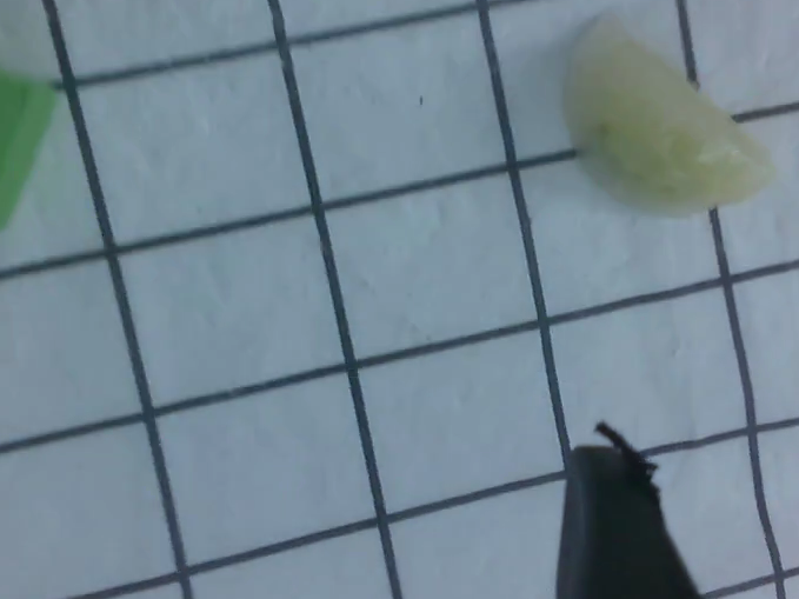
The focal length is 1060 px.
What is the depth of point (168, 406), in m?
0.257
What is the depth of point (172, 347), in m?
0.256
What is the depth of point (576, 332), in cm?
27.2
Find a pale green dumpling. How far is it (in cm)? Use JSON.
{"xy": [654, 134], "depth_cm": 26.4}
